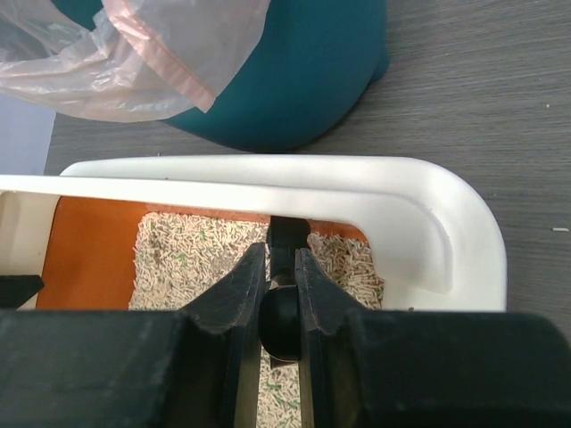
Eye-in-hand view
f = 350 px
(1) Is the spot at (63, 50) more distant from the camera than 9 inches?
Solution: No.
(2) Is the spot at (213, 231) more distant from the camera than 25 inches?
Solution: No.
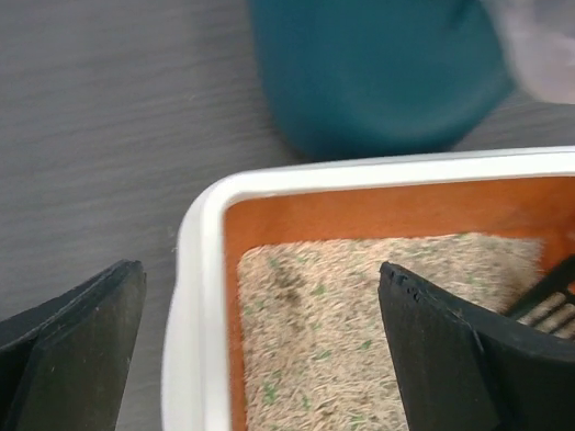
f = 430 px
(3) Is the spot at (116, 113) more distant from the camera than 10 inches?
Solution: Yes.
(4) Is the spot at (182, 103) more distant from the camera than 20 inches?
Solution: No.
